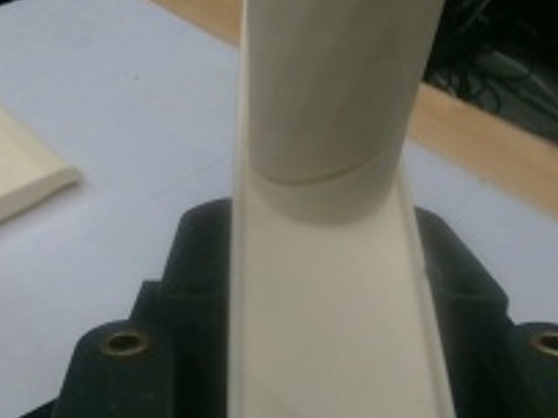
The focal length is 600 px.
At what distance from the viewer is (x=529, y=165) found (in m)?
0.40

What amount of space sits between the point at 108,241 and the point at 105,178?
1.99 inches

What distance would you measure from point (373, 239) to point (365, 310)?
0.01 m

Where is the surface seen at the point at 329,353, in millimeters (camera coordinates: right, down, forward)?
(6, 19, 76)

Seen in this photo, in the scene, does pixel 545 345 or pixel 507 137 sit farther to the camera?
pixel 507 137

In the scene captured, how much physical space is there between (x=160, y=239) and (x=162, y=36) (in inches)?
8.61

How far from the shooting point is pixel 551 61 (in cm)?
172.5

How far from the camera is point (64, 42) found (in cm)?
44.9

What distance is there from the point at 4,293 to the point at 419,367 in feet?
0.81

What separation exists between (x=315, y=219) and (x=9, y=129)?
1.072 ft

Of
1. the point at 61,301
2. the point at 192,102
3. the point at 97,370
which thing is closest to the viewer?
the point at 97,370

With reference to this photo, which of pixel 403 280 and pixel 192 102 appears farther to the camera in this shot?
pixel 192 102

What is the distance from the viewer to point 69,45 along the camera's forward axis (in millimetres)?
447

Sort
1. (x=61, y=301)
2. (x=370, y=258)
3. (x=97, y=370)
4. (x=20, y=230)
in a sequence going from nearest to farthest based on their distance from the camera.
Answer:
(x=97, y=370) → (x=370, y=258) → (x=61, y=301) → (x=20, y=230)

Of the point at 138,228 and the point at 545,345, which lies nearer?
the point at 545,345

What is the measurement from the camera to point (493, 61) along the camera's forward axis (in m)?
1.81

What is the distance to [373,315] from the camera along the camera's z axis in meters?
0.08

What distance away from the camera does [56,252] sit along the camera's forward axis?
29.4 centimetres

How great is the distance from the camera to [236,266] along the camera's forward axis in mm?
85

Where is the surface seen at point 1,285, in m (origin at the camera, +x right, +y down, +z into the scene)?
(-0.132, 0.037, 0.277)

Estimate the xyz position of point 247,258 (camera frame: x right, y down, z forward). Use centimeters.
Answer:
(-0.5, 0.7, 8.6)

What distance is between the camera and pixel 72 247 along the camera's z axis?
0.978ft

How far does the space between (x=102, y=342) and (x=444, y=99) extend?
42.3 centimetres
